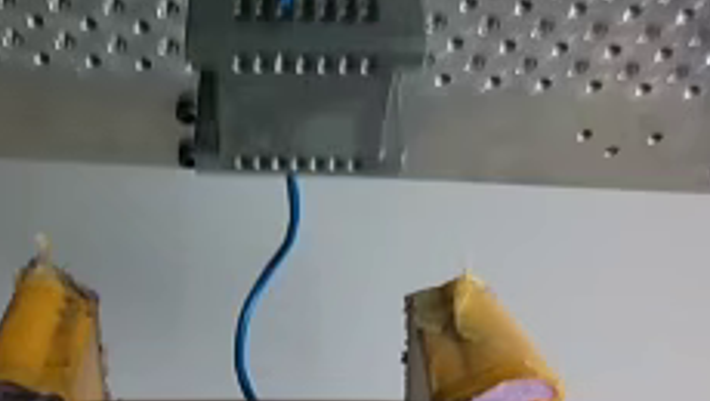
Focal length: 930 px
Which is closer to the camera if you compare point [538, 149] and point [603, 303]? Point [538, 149]
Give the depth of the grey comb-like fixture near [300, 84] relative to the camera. 22 centimetres
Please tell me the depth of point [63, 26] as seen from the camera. 34 centimetres
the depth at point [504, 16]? 35 centimetres
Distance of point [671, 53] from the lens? 38 centimetres
